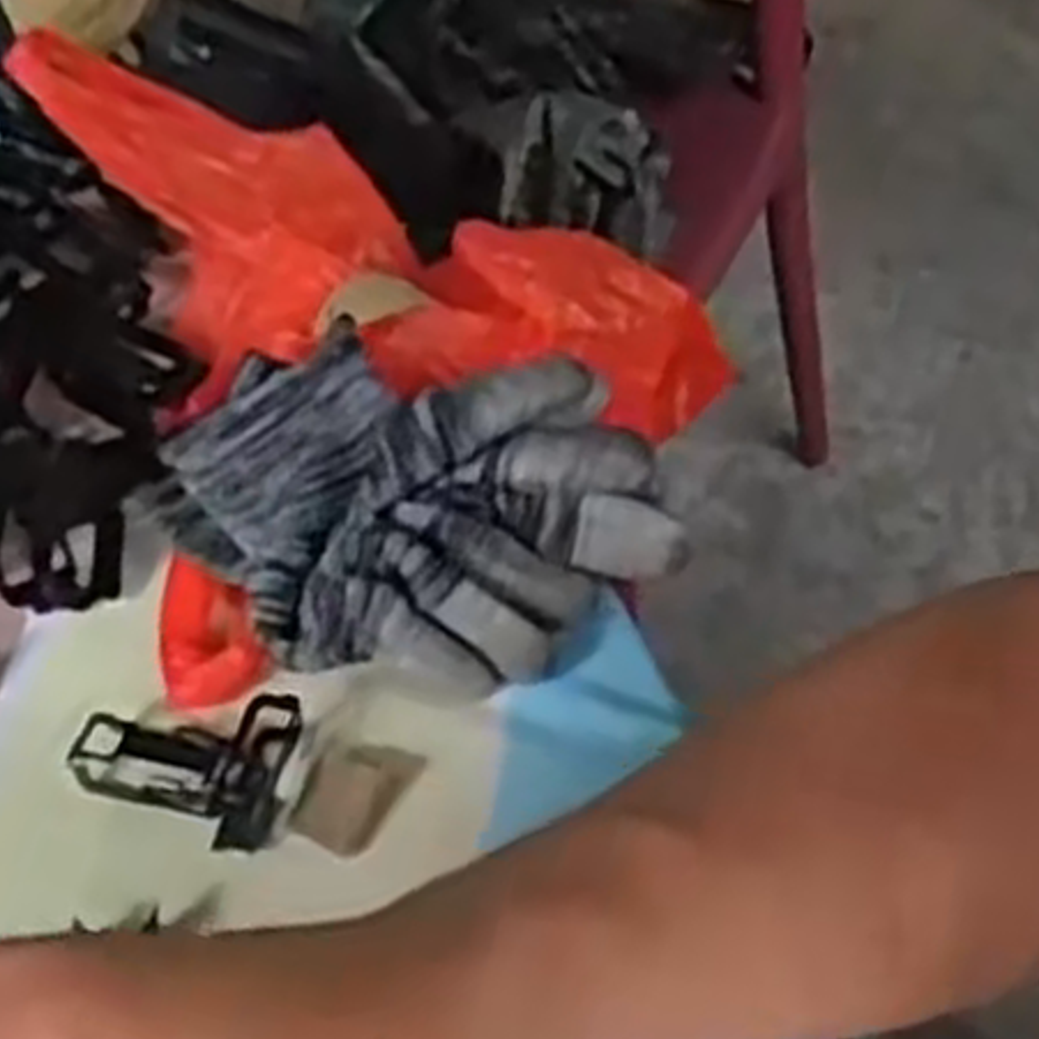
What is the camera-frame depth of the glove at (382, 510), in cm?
46.3
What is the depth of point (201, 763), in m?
0.42
